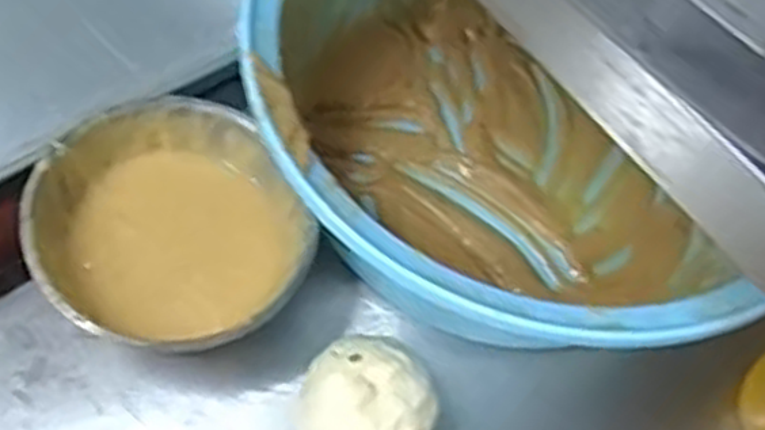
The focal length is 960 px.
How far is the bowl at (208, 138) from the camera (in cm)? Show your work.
Edges: (18, 228), (318, 228)
Actual span: about 18.5 cm
Span in pixels = 318 - 18 = 300 px
Depth = focal length * actual span / span in pixels = 960 * 18.5 / 300 = 59.2 cm
